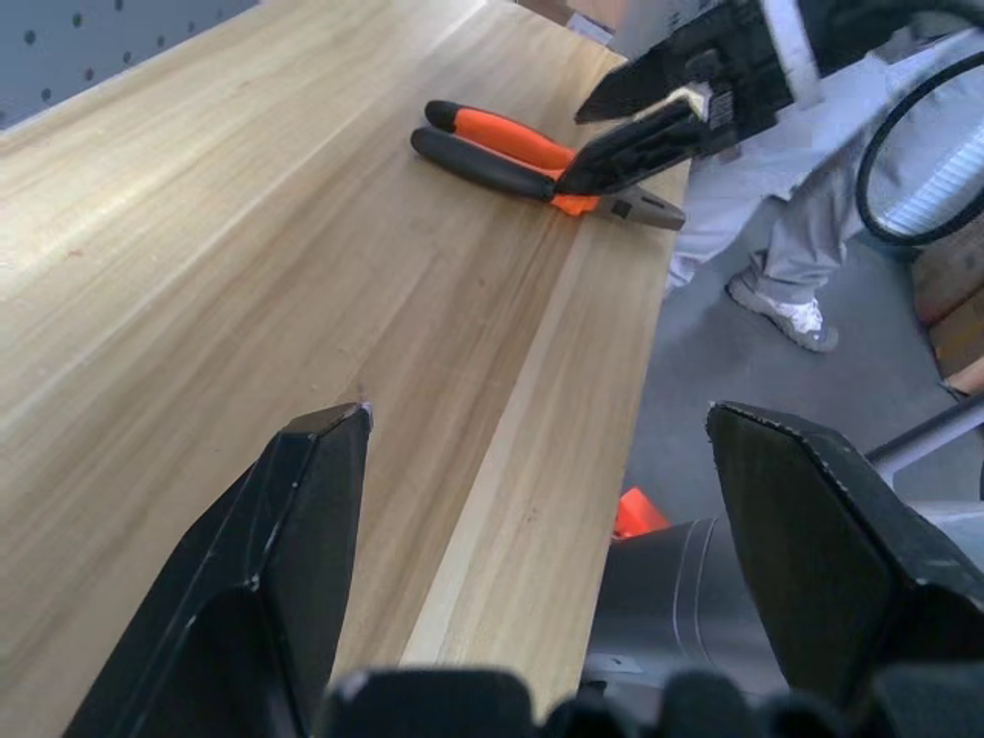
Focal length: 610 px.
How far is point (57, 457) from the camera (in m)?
0.178
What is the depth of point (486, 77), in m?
0.395
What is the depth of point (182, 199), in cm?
25.2
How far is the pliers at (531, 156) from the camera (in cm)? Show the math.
Physical size ≈ 13.0 cm
Opposite edges: (415, 150), (671, 165)
Size in the image = √((671 − 415)² + (165 − 150)²) = 256 px
Depth = focal length × physical size / size in the image = 610 × 13.0 / 256 = 31.0 cm
